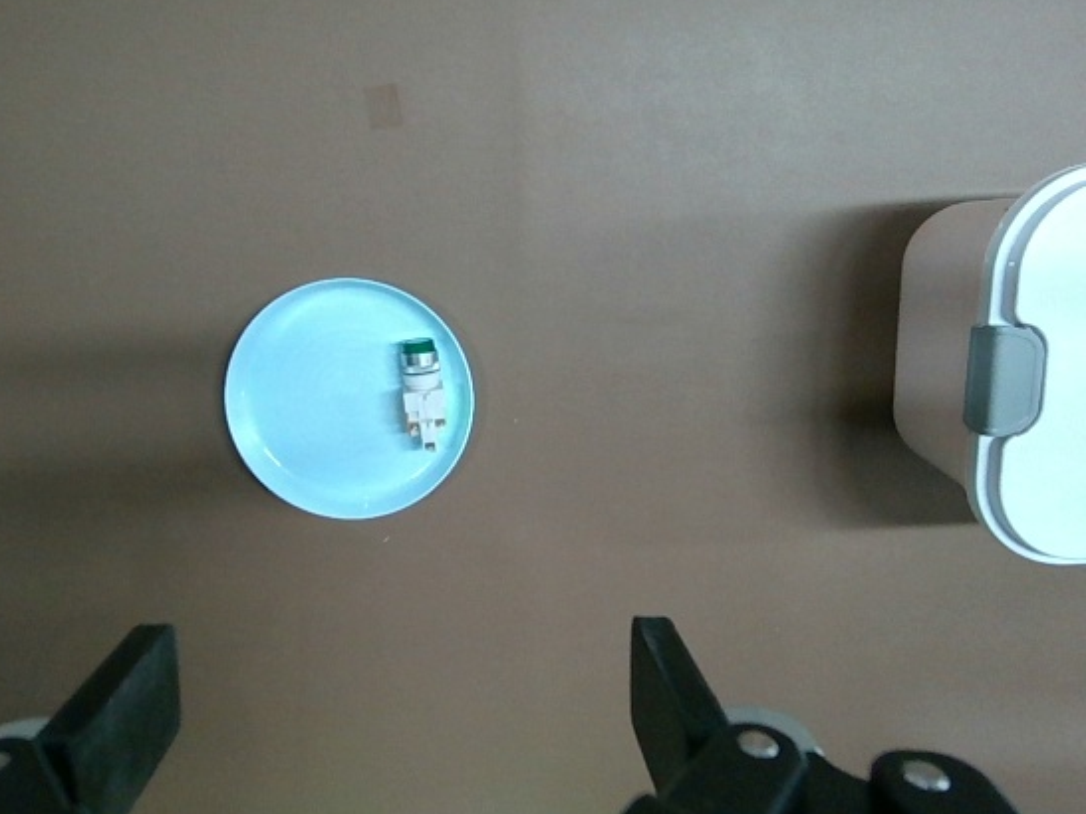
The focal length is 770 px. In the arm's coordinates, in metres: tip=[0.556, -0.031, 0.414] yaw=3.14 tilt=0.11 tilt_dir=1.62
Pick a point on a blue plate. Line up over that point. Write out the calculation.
Blue plate: at (316, 419)
Going straight down, the gripper lands at: (439, 325)
Gap right in the picture ≈ -0.095 m
Gap up in the picture ≈ -0.071 m
Picture right, in the arm's axes = (cos(yaw), sin(yaw)) = (cos(3.14), sin(3.14)) = (-1.000, 0.002)
Picture up, in the arm's axes = (-sin(yaw), cos(yaw)) = (-0.002, -1.000)
Move = gap right × picture right + gap up × picture up = -0.095 × (-1.000, 0.002) + (-0.071) × (-0.002, -1.000) = (0.095, 0.071) m
Goal = tip + move = (0.556, -0.031) + (0.095, 0.071) = (0.651, 0.040) m
Distance to move = √(0.095² + 0.071²) = 0.119 m
Lined up before the move (within 0.02 m)? 0.119 ≥ 0.02, so no
